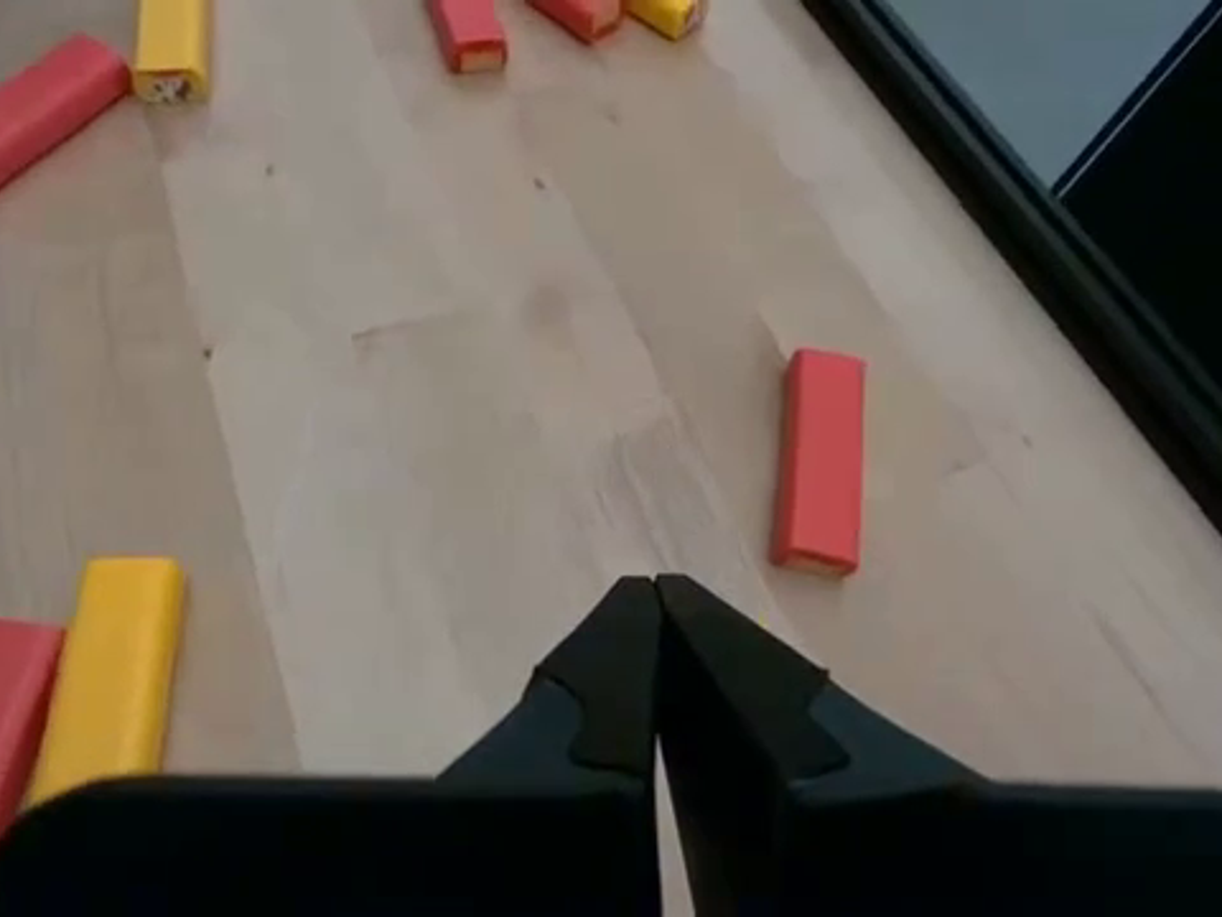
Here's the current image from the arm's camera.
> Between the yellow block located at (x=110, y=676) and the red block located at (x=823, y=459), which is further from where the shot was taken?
In this photo, of the red block located at (x=823, y=459) and the yellow block located at (x=110, y=676), the more distant one is the red block.
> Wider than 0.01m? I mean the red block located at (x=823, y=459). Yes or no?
Yes
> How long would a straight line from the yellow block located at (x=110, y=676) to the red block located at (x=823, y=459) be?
The red block located at (x=823, y=459) lies at a distance from the yellow block located at (x=110, y=676) of about 20.7cm.
